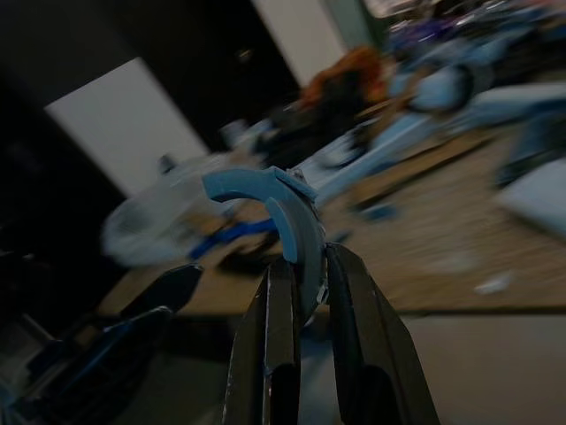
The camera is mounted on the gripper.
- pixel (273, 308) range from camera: 8 cm
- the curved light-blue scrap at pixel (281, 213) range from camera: 10 cm
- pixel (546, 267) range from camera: 21 cm
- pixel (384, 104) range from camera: 49 cm
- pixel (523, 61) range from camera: 39 cm
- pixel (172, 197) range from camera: 56 cm
